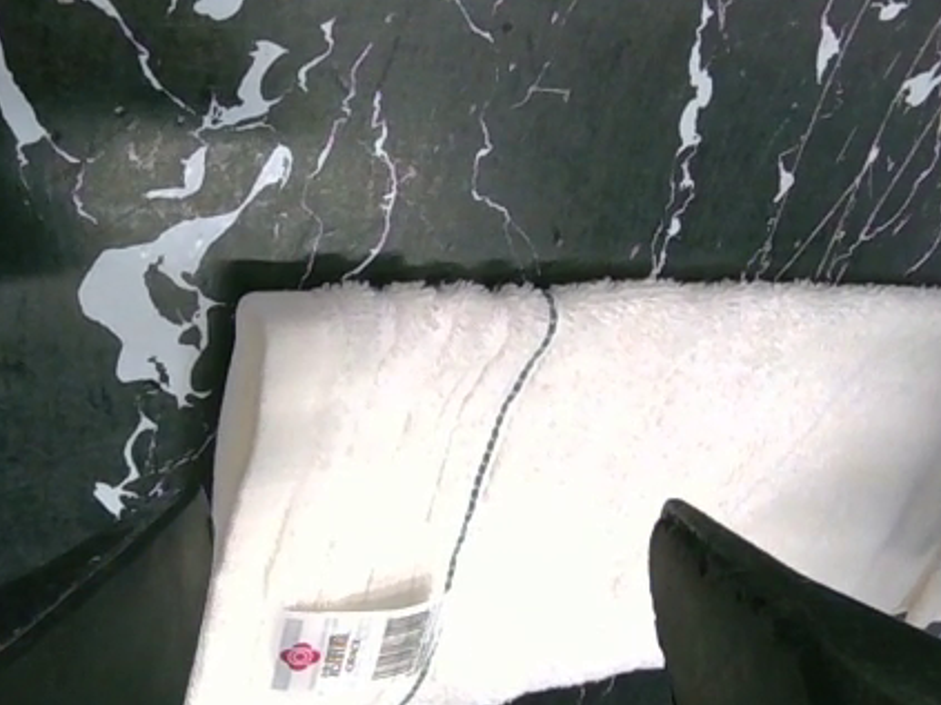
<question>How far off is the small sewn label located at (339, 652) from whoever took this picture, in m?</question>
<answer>~0.239 m</answer>
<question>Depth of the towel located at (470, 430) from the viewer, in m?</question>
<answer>~0.230 m</answer>
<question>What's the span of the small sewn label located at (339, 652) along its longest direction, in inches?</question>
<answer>~1.6 in</answer>
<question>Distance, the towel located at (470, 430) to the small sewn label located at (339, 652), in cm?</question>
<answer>~6.5 cm</answer>
